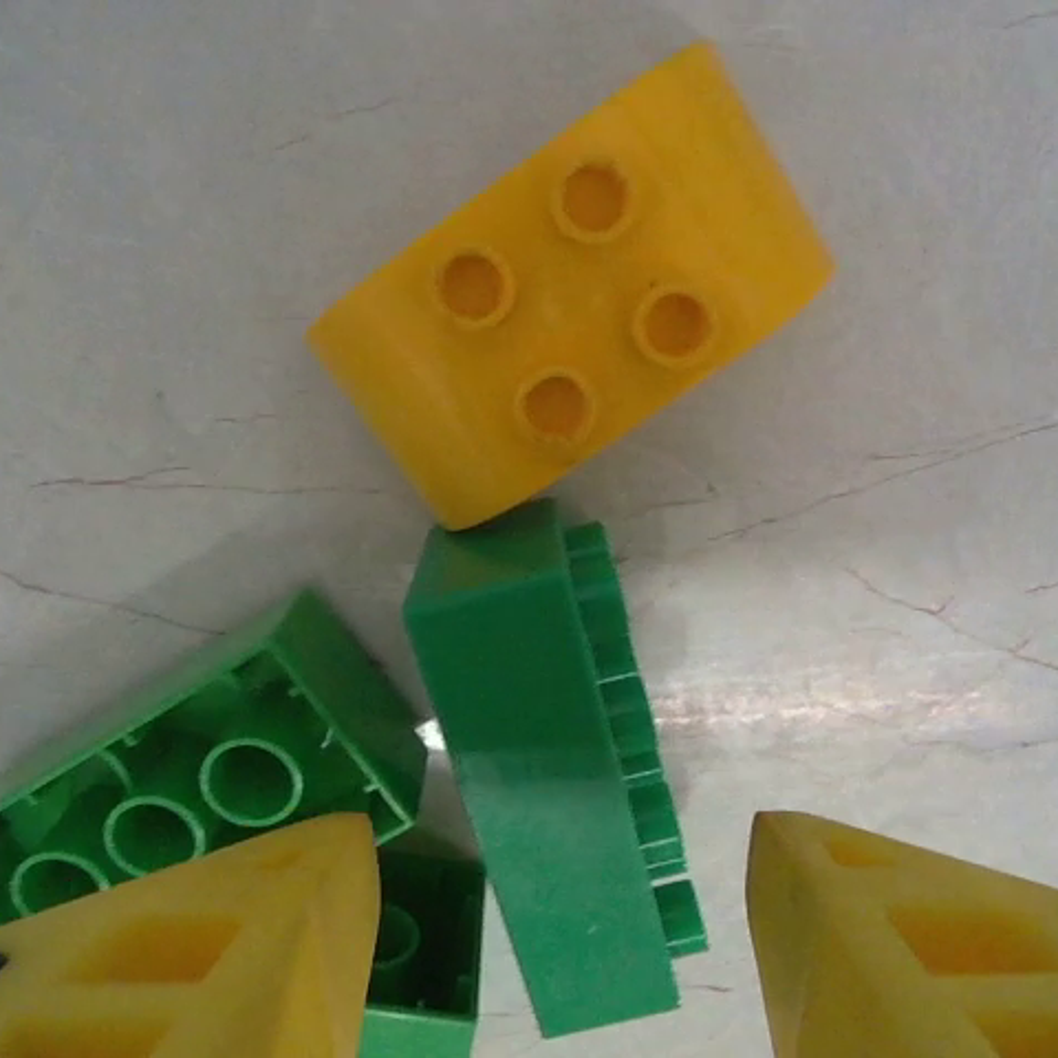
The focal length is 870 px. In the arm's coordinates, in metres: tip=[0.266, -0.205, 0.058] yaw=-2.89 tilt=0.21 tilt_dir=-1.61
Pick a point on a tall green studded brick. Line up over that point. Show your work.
Tall green studded brick: pixel (514, 607)
Going straight down, the gripper lands at: (555, 808)
Offset right in the image ~ -0.005 m
Offset up in the image ~ 0.025 m
Image right, in the arm's axes = (cos(yaw), sin(yaw)) = (cos(-2.89), sin(-2.89)) = (-0.969, -0.249)
Image up, in the arm's axes = (-sin(yaw), cos(yaw)) = (0.249, -0.969)
Move = offset right * image right + offset up * image up = -0.005 * (-0.969, -0.249) + 0.025 * (0.249, -0.969) = (0.011, -0.023) m
Target = tip + move = (0.266, -0.205) + (0.011, -0.023) = (0.277, -0.228) m
Length of the move = sqrt(0.011**2 + (-0.023)**2) = 0.025 m
Lined up before the move (within 0.02 m)? 0.025 >= 0.02, so no
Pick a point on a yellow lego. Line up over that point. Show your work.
Yellow lego: pixel (646, 247)
Going straight down, the gripper lands at: (555, 808)
Offset right in the image ~ 0.011 m
Offset up in the image ~ 0.063 m
Image right, in the arm's axes = (cos(yaw), sin(yaw)) = (cos(-2.89), sin(-2.89)) = (-0.969, -0.249)
Image up, in the arm's axes = (-sin(yaw), cos(yaw)) = (0.249, -0.969)
Move = offset right * image right + offset up * image up = 0.011 * (-0.969, -0.249) + 0.063 * (0.249, -0.969) = (0.005, -0.064) m
Target = tip + move = (0.266, -0.205) + (0.005, -0.064) = (0.271, -0.269) m
Length of the move = sqrt(0.005**2 + (-0.064)**2) = 0.064 m
Lined up before the move (within 0.02 m)? 0.064 >= 0.02, so no
